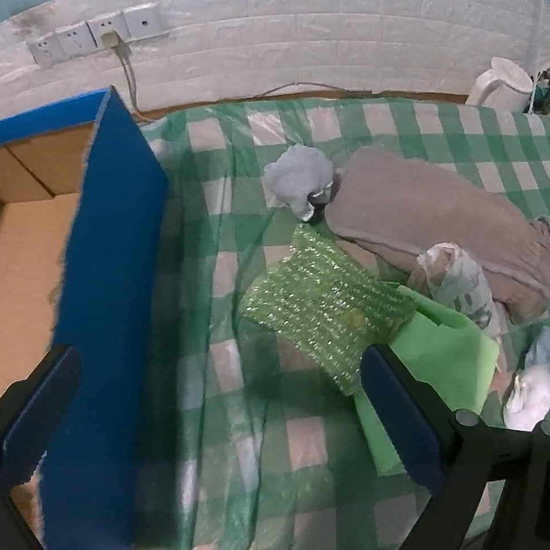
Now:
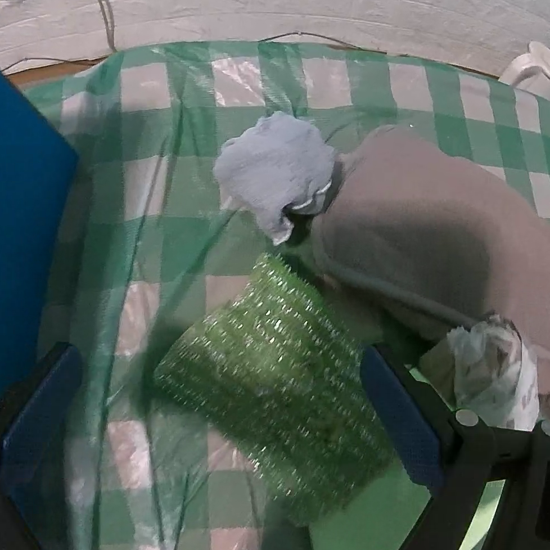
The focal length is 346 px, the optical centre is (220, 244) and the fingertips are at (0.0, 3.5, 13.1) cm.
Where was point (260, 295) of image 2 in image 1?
[300, 250]
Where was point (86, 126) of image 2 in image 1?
[167, 163]
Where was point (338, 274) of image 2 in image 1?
[344, 233]
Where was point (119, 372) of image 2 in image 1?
[216, 308]
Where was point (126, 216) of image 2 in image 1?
[209, 213]
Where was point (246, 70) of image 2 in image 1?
[271, 120]
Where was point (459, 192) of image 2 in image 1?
[416, 181]
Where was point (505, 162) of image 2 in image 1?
[455, 159]
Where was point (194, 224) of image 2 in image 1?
[252, 217]
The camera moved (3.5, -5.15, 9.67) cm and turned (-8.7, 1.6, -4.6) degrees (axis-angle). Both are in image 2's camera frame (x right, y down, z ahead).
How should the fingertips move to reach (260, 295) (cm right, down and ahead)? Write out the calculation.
Same point in image 1: (300, 250)
Lens distortion: small
Corrected for the turn = (300, 250) rotated by (8.7, -1.6, 4.6) degrees = (292, 203)
Disparity in y = 203 − 295 = -92 px
Pixels from centre = 203 − 244 = -41 px
Depth = (focal length × move down − pixels from centre × move ahead) / disparity = (346 × (-5.15) − (-41) × 9.67) / (-92) = (-1781.9 − (-396.47)) / (-92) = -1385.43 / (-92) = 15.1 cm
Right of the camera = (x − centre x) × depth / focal length = (260 − 220) × 15.1 / 346 = 1.7 cm
Down from the camera = (y − centre y) × depth / focal length = (295 − 244) × 15.1 / 346 = 2.2 cm
From the fingertips = (right, down, depth) − fingertips = (1.7, 2.2, 15.1) − (0.0, 3.5, 13.1) = (1.7, -1.3, 2.0) cm
Between the fingers? no
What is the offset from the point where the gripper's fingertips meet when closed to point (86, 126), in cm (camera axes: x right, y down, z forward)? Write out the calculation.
Same point in image 1: (167, 163)
Lens distortion: too large to triangulate
Depth by eye ≈ 19.0 cm
Right of the camera ≈ -8.1 cm
Down from the camera ≈ -7.2 cm
From the fingertips = (right, down, depth) − fingertips = (-8.1, -7.2, 19.0) − (0.0, 3.5, 13.1) = (-8.1, -10.7, 5.9) cm
Between the fingers? no
